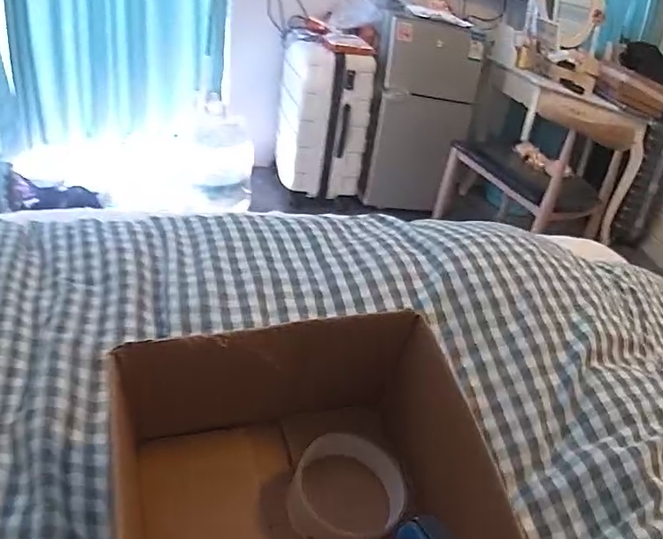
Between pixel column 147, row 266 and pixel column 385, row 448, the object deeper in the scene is pixel column 147, row 266.
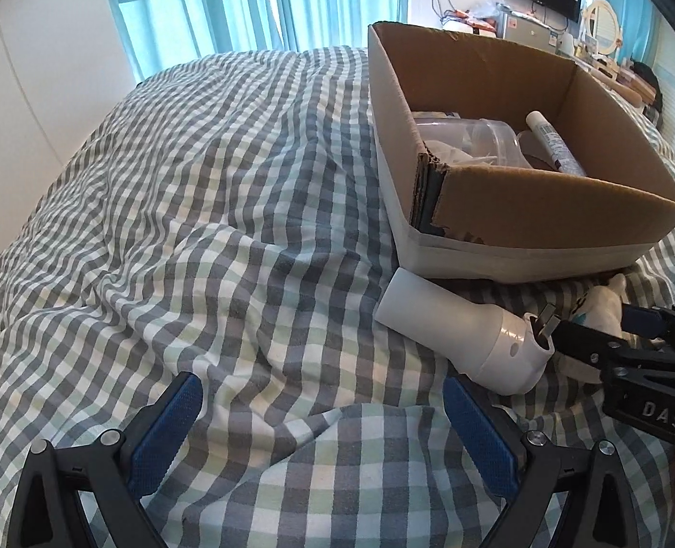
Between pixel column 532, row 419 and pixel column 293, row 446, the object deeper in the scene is pixel column 532, row 419.
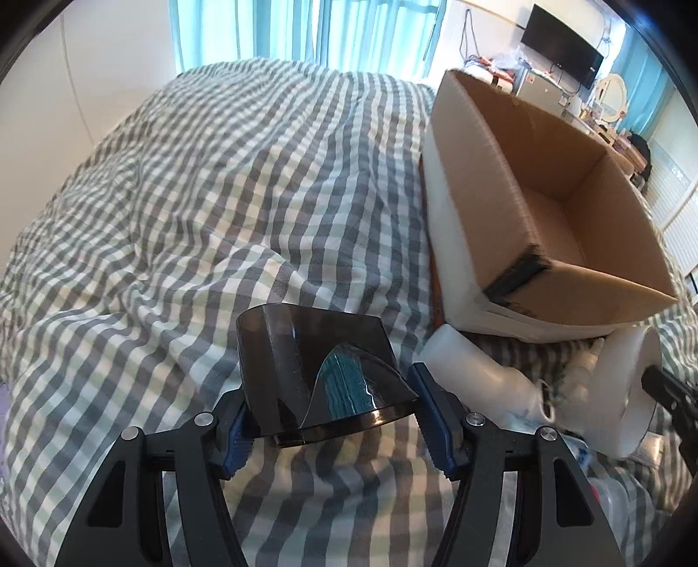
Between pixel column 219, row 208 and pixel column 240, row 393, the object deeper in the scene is pixel column 219, row 208.
